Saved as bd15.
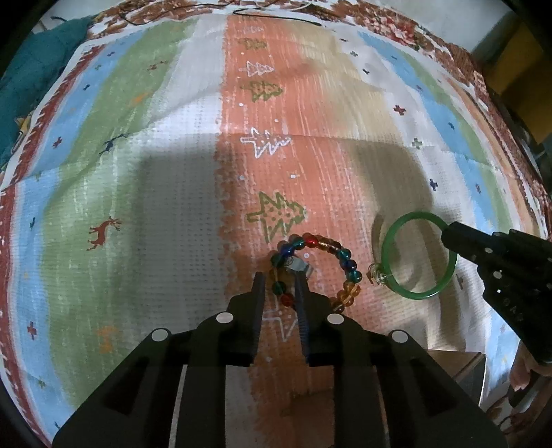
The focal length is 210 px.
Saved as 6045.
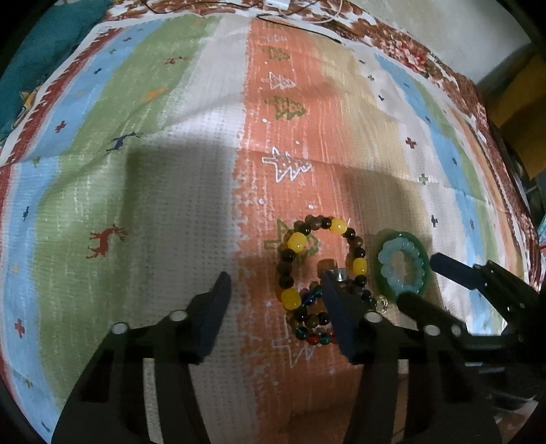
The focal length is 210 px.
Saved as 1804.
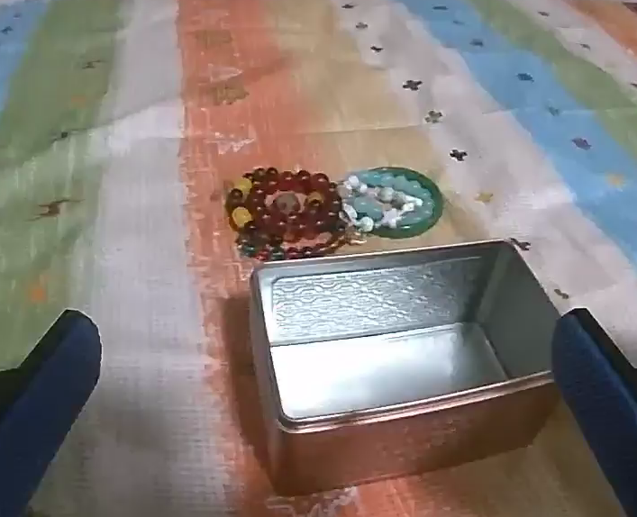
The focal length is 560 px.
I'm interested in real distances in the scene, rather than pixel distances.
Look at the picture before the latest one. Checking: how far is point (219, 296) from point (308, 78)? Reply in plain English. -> The vector from point (219, 296) to point (308, 78) has a length of 28 centimeters.
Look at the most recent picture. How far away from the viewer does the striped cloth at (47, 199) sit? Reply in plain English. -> The range from the camera to the striped cloth at (47, 199) is 38 centimeters.
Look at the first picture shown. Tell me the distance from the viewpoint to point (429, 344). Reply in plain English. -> The z-distance from the camera to point (429, 344) is 14 centimeters.
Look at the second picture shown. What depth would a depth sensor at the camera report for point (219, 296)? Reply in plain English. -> In camera coordinates, point (219, 296) has a depth of 10 centimeters.
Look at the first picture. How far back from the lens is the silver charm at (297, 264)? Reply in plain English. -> Measured from the camera, the silver charm at (297, 264) is 14 centimeters away.
